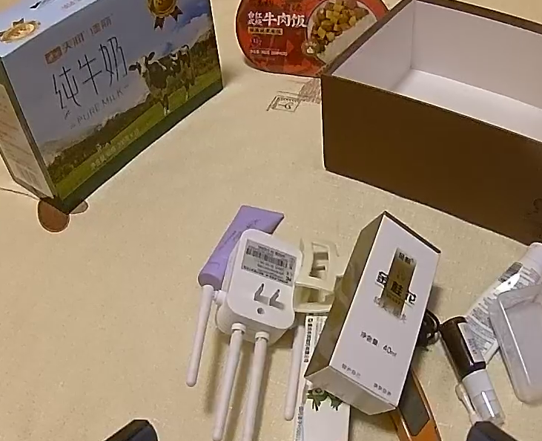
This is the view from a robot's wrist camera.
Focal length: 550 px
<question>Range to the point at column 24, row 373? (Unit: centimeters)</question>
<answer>44.5 cm</answer>
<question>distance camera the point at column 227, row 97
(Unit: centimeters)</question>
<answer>69.9 cm</answer>
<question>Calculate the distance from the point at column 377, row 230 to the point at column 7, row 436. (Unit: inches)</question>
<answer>13.7 in</answer>
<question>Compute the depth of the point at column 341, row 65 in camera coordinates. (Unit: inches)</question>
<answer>20.9 in</answer>
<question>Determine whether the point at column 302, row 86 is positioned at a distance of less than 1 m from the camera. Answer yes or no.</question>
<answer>yes</answer>
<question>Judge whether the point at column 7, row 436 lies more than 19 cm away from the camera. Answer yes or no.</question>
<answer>yes</answer>
